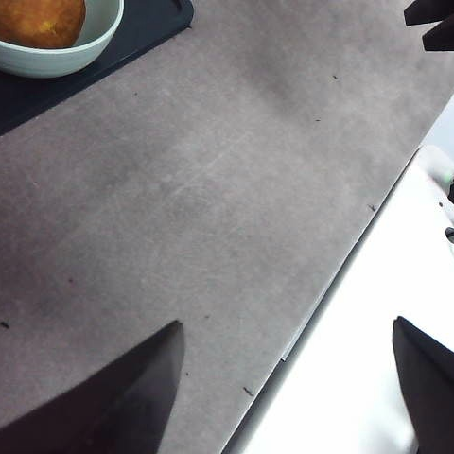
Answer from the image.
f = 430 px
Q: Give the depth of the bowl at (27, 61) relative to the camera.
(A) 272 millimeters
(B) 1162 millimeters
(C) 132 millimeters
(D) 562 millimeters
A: (A)
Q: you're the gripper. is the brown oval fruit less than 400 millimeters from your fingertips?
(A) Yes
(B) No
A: (A)
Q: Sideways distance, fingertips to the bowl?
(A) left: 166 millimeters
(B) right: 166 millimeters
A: (A)
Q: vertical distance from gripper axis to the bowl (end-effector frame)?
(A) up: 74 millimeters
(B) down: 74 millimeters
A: (A)
